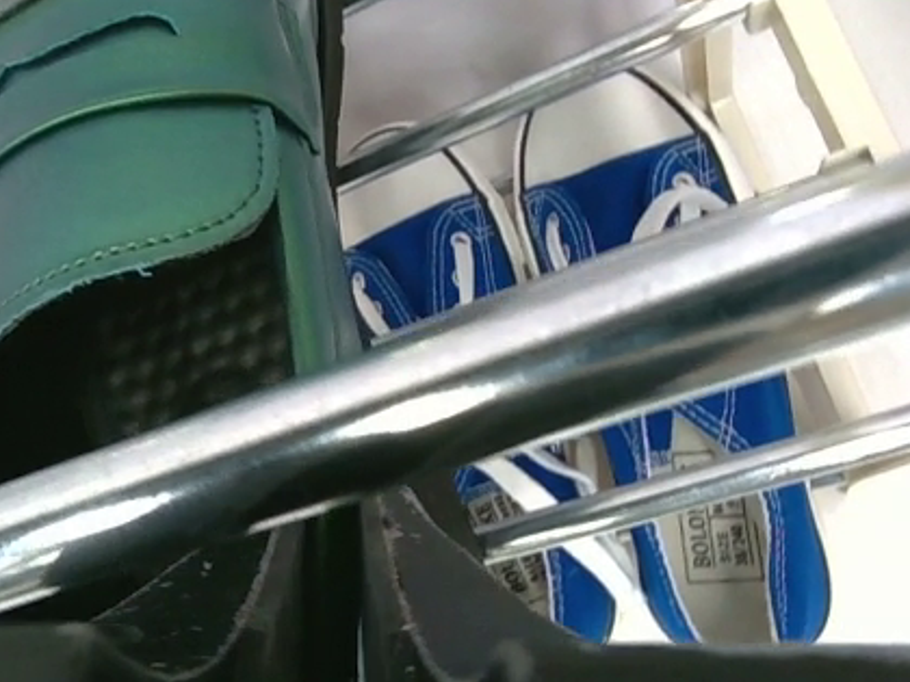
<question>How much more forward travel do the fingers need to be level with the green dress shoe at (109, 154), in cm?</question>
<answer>3.0 cm ahead.</answer>
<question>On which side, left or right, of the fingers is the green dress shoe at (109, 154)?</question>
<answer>Left for the green dress shoe at (109, 154).</answer>
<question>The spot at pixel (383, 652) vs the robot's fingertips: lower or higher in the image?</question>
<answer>The spot at pixel (383, 652) is lower in the image.</answer>
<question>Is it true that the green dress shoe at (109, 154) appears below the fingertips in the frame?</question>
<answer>No.</answer>
